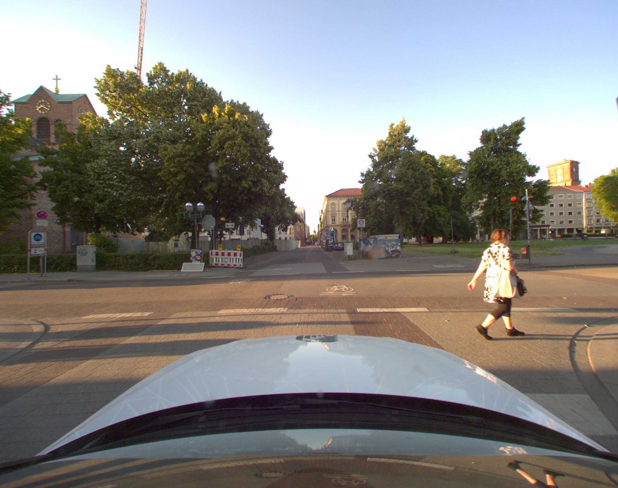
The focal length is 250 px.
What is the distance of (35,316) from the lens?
234 inches

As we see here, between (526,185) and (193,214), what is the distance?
20861mm

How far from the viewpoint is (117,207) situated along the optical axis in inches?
715

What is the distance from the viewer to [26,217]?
4324 centimetres

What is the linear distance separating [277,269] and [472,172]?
1664 centimetres

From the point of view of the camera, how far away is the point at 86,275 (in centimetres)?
1259

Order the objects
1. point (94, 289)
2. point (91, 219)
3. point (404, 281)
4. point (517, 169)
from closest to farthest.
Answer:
point (404, 281) < point (94, 289) < point (517, 169) < point (91, 219)

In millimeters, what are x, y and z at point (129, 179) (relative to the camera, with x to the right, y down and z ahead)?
(-11133, -3947, 15941)

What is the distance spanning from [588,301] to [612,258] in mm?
12367

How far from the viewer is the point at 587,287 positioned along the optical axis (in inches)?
268

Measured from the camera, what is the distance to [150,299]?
6968 mm

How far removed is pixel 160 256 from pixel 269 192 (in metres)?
7.39

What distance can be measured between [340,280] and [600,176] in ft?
374

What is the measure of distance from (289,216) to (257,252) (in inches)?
480

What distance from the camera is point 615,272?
28.9 feet

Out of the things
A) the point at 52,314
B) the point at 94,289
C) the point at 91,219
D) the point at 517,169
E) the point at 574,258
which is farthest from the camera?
the point at 91,219

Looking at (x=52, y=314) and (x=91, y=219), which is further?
(x=91, y=219)

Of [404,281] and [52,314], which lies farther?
[404,281]

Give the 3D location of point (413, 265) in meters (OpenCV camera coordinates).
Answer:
(5.48, 1.11, 13.15)

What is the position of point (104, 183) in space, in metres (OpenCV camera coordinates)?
(-12.29, -3.62, 15.48)

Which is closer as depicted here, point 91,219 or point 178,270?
point 178,270

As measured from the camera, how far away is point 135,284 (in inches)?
380

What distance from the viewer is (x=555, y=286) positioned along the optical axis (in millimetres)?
6997
